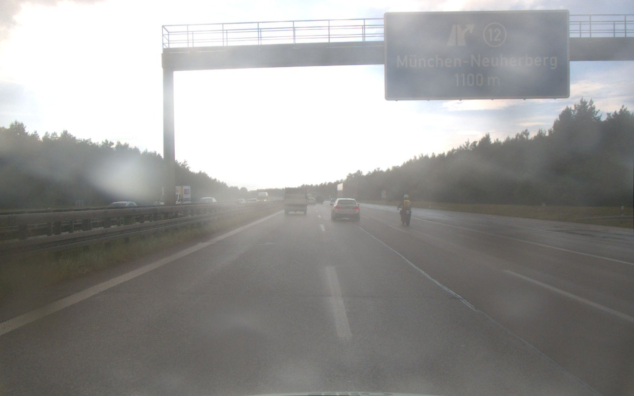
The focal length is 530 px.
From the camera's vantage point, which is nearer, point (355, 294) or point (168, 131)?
point (355, 294)

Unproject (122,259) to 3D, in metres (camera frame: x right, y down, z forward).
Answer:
(-4.52, 1.41, 12.09)

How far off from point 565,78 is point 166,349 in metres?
21.5

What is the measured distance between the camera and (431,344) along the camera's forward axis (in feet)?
19.0

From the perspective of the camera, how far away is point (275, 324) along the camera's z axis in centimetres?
675

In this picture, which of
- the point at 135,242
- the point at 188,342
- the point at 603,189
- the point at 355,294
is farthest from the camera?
the point at 603,189

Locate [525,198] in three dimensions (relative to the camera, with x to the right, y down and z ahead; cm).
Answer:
(1794, 31, 4716)

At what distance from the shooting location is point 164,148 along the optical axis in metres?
22.7

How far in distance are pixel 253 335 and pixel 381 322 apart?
1654mm

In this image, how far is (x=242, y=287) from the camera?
30.3ft

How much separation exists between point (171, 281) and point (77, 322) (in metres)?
3.38

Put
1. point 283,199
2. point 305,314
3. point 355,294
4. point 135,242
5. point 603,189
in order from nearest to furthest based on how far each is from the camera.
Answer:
1. point 305,314
2. point 355,294
3. point 135,242
4. point 283,199
5. point 603,189

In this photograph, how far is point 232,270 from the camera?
1142 cm

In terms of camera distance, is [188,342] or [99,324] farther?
[99,324]

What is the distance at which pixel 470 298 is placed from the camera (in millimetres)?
8360

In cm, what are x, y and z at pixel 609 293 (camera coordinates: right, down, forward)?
(479, 157, 890)

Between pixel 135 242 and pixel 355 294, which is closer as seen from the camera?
pixel 355 294

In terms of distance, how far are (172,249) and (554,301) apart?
436 inches

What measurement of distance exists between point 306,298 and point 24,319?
150 inches

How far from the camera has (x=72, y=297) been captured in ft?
24.9

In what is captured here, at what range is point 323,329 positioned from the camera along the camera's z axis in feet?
21.0

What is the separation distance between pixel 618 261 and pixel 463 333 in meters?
9.99

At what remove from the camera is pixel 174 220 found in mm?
22160
